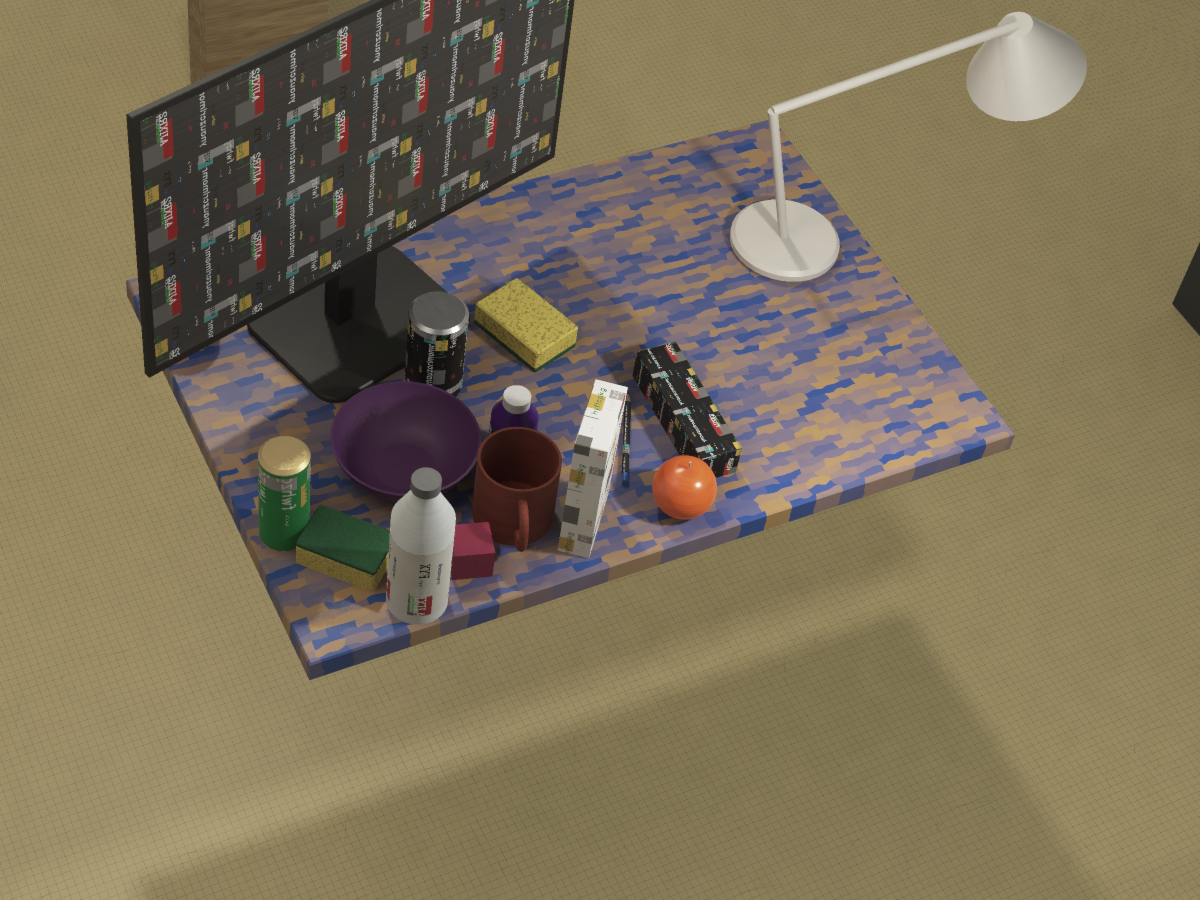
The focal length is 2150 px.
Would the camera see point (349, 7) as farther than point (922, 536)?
Yes

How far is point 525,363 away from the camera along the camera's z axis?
2.482m

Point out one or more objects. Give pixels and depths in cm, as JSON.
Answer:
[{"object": "monitor", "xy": [334, 178], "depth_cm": 227.9}, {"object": "box", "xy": [592, 468], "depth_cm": 220.3}]

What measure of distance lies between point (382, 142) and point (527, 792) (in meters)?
1.097

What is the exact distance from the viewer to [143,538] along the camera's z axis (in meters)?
3.238

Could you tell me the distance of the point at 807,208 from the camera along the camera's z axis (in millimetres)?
2687

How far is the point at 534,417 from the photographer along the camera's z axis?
232.8 cm

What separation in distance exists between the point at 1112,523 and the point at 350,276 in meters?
1.553

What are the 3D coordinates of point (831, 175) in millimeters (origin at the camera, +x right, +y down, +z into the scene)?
(424, -503, 3945)

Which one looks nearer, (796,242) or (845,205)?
(796,242)

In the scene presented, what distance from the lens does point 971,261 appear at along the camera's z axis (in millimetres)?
3838

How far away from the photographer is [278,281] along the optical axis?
7.624 feet

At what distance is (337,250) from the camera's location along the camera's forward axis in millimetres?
2366

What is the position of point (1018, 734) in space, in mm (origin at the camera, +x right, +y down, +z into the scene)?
(619, 421, 3185)

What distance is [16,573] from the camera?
3171 mm

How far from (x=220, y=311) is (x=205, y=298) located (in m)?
0.036

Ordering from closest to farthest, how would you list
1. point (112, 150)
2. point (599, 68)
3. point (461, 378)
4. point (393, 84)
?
point (393, 84), point (461, 378), point (112, 150), point (599, 68)

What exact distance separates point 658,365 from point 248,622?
3.224ft
